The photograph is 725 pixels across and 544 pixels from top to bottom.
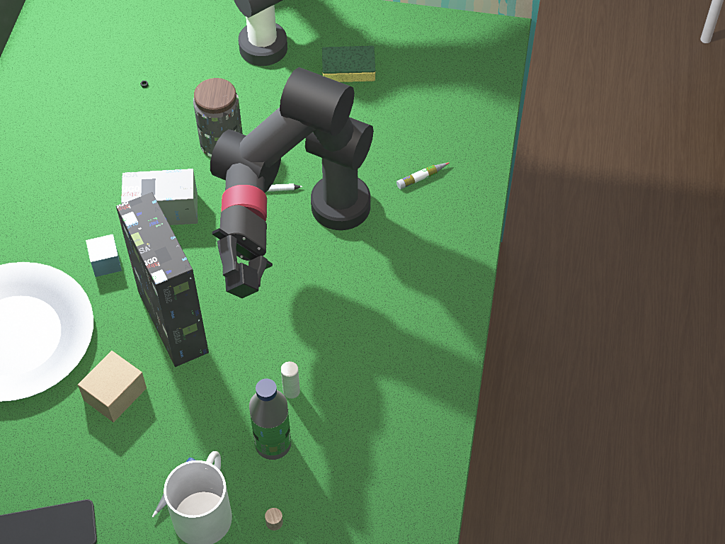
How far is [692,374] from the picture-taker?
9.658 feet

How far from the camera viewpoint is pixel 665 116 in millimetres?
3369

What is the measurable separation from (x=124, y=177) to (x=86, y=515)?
59.2cm

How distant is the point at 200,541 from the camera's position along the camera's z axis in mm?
1906

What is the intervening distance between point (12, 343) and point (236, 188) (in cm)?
46.5

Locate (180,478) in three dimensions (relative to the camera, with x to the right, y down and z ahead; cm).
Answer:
(-26.7, 30.2, 190.2)

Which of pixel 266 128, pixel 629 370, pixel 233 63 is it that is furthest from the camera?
pixel 629 370

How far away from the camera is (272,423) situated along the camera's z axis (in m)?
1.902

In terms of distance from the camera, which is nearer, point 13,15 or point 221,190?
point 221,190

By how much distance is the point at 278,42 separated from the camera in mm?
2441

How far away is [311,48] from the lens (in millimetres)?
2480

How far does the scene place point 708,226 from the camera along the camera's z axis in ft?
10.413

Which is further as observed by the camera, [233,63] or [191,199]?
[233,63]

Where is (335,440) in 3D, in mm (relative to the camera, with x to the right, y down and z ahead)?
(-41, 262, 2018)

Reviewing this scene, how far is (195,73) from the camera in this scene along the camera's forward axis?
96.24 inches

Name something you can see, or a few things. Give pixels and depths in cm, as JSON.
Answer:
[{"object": "cylinder", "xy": [274, 518], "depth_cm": 192.0}]

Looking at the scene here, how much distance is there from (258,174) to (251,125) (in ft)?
1.246

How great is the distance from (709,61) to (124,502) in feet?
7.174
